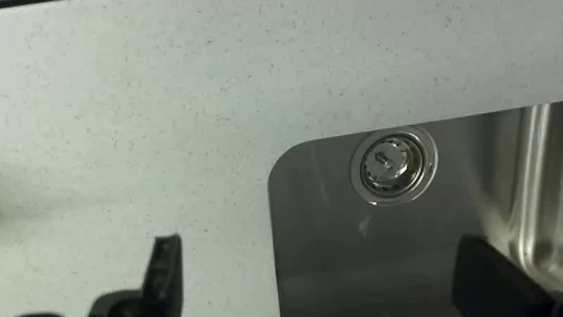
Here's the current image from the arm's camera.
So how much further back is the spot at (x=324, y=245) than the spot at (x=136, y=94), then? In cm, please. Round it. 9 centimetres.
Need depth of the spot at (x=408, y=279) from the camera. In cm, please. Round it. 57 centimetres.
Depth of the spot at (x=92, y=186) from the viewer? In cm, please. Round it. 46 centimetres.
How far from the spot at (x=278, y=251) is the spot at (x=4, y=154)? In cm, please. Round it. 27 centimetres.
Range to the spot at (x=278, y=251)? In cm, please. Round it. 52 centimetres.
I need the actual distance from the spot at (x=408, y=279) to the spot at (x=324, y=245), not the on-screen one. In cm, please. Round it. 11 centimetres.
